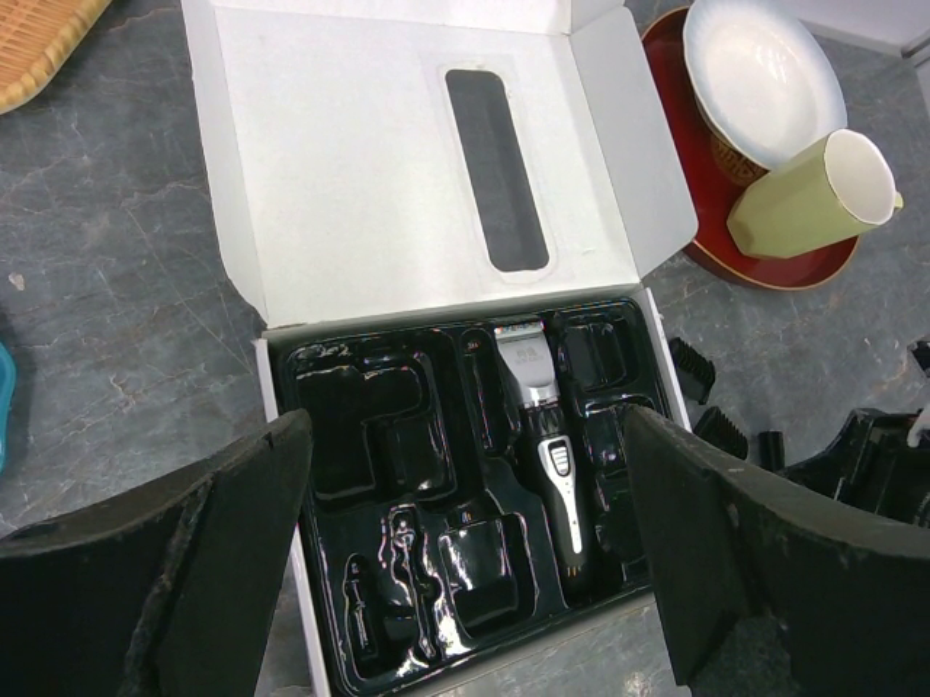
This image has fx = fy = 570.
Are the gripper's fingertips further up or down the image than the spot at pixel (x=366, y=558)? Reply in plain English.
In the image, the gripper's fingertips appear further up.
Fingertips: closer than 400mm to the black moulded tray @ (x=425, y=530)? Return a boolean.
True
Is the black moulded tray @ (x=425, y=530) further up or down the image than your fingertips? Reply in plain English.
In the image, the black moulded tray @ (x=425, y=530) appears further down.
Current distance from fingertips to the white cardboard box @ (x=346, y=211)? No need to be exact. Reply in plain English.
roughly 228mm
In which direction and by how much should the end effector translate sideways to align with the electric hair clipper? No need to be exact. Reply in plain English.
Around 48mm right.
